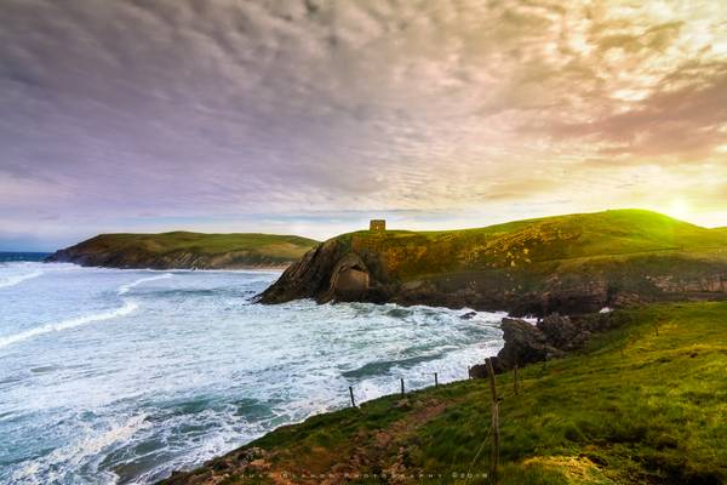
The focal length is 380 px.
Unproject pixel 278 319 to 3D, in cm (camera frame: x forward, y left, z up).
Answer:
(5775, 1286, -1158)

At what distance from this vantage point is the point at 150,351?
38.3 m

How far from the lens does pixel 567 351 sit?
33125 millimetres

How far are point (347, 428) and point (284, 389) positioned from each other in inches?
363

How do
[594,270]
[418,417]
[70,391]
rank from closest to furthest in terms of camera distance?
[418,417]
[70,391]
[594,270]

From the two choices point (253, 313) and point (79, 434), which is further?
point (253, 313)

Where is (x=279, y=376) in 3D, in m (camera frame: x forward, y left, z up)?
(31.06, 6.82, -10.84)

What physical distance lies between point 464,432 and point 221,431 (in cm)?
1410

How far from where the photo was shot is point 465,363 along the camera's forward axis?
113 ft

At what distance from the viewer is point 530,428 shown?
50.8 ft

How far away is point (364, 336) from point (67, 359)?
95.8 feet

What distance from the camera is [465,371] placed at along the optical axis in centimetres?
3228

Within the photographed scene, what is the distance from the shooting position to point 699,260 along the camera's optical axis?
55750 millimetres

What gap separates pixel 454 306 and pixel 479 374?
121ft

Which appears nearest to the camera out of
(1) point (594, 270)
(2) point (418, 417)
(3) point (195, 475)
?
(3) point (195, 475)

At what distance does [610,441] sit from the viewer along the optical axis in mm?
13500

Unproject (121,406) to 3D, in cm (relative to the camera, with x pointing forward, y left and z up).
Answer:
(2509, 1581, -1074)

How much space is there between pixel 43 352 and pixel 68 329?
1179 cm

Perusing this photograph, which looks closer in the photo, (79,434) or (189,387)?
(79,434)

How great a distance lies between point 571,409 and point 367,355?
2258cm

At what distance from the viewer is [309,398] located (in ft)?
88.5

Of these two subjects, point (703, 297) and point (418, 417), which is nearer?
point (418, 417)

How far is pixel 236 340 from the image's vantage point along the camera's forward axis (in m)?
43.8
